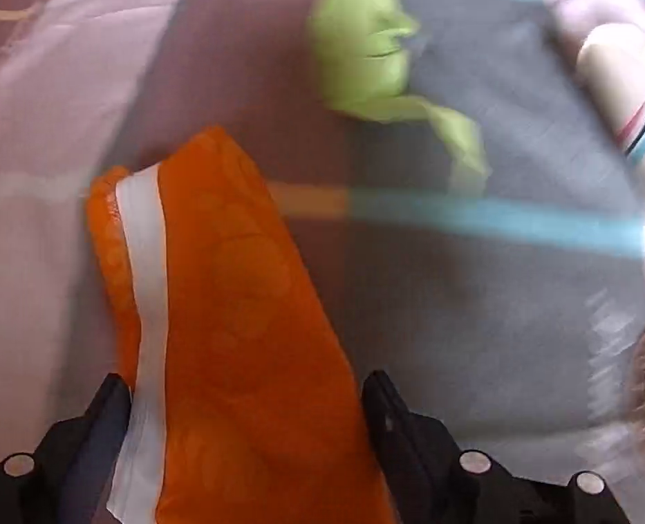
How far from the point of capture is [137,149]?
188 mm

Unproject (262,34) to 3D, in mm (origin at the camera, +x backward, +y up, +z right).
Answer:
(-217, 130, -30)

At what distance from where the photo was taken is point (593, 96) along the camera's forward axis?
19.8cm

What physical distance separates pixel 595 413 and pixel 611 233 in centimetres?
8.1

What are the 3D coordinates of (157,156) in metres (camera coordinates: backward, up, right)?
(-0.185, 0.050, -0.076)

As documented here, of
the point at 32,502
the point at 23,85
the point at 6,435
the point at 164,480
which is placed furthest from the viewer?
the point at 23,85

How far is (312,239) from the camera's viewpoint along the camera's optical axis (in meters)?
0.168

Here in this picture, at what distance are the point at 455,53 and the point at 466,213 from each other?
10.3 cm

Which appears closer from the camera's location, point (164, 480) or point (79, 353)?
point (164, 480)

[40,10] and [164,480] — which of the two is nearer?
[164,480]

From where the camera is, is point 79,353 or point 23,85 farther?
point 23,85

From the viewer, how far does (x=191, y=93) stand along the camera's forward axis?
201 mm

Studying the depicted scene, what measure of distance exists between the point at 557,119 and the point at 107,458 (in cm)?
24.0

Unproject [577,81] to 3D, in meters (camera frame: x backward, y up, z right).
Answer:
(-0.203, 0.104, 0.155)

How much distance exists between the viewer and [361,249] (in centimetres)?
16.5

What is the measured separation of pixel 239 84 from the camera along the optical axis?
0.660 ft

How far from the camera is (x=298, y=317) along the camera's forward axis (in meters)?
0.128

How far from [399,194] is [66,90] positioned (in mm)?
203

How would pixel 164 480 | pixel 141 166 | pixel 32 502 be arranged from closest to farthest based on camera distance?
1. pixel 32 502
2. pixel 164 480
3. pixel 141 166

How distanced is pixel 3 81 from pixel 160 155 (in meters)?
0.175

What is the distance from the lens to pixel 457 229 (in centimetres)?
16.8

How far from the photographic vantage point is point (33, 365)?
0.482 feet

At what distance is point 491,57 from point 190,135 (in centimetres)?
17.0
